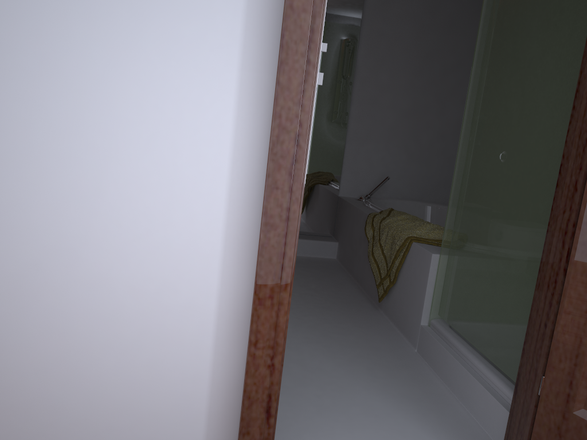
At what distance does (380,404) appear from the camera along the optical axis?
1.78m

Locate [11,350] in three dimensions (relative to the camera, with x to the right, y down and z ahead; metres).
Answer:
(-0.63, 0.29, 1.14)

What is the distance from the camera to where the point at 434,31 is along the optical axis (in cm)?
379

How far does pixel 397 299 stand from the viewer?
2546 mm

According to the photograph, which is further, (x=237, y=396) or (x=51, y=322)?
(x=237, y=396)

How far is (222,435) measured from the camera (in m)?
1.25

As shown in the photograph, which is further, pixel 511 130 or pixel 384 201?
pixel 384 201

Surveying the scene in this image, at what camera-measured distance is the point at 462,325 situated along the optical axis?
201 centimetres

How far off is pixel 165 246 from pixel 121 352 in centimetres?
27

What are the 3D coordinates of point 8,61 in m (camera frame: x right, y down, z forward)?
(-0.58, -0.32, 1.03)

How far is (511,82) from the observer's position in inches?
71.7

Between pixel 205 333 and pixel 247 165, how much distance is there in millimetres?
408

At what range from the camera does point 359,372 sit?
6.57 feet

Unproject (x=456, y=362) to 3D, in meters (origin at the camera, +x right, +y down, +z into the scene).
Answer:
(0.61, 0.54, 1.92)

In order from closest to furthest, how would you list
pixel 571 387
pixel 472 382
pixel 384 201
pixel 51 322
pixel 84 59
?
pixel 84 59
pixel 51 322
pixel 571 387
pixel 472 382
pixel 384 201

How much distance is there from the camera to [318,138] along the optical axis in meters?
3.79

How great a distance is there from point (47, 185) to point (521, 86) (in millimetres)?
1527

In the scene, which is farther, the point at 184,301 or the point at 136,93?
the point at 184,301

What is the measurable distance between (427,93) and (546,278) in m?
2.78

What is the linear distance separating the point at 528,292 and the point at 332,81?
249 cm

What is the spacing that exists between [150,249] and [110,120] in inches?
11.6

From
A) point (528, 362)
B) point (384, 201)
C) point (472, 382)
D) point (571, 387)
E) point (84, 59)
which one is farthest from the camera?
point (384, 201)

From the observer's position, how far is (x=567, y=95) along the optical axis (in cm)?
152
